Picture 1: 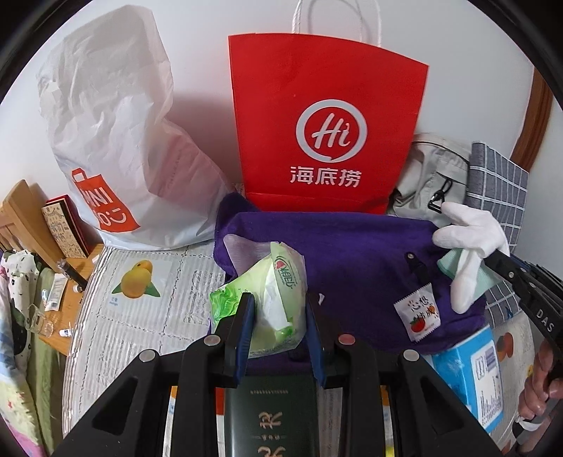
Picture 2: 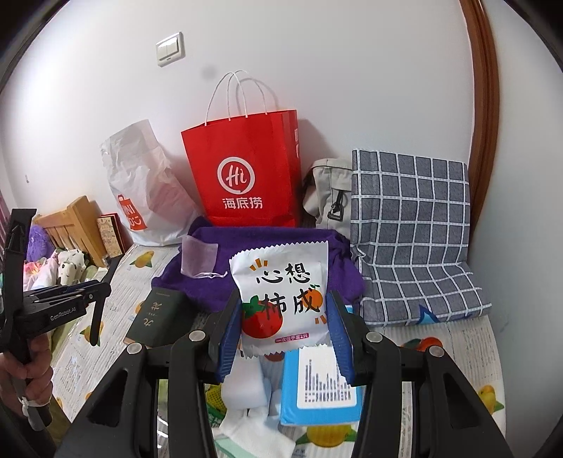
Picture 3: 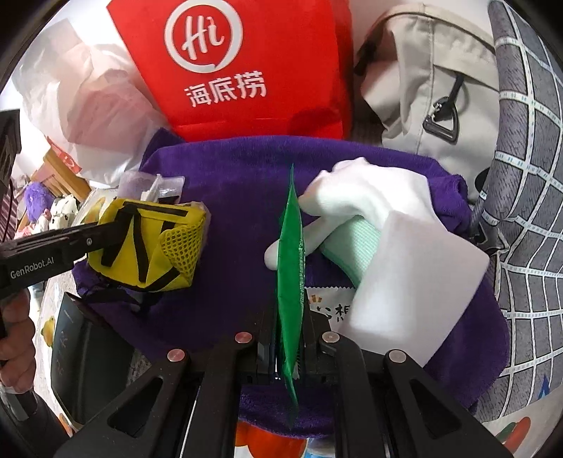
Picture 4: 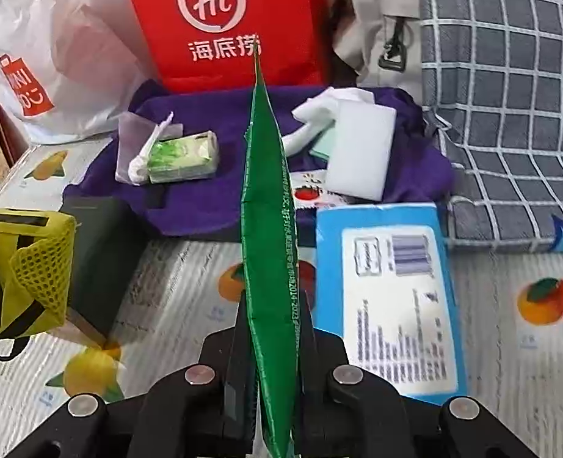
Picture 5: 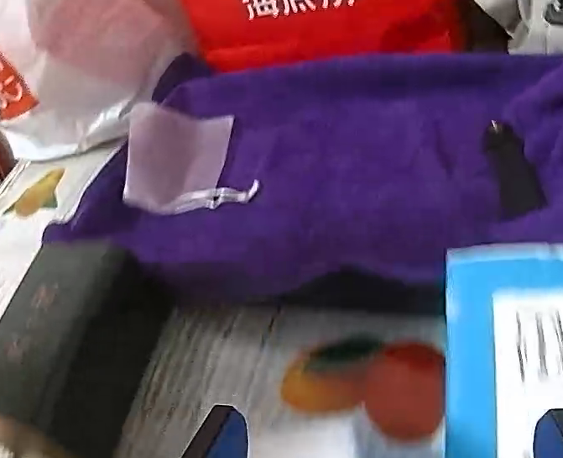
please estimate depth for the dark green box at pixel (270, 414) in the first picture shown approx. 13.4 cm
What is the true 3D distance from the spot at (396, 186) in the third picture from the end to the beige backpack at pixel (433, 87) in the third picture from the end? approx. 12.0 cm
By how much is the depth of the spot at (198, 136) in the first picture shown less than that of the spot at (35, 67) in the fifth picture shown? 7.9 cm
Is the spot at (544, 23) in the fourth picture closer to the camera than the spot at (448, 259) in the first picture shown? no
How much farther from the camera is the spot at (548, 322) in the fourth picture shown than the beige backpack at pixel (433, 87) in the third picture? 12.0 cm
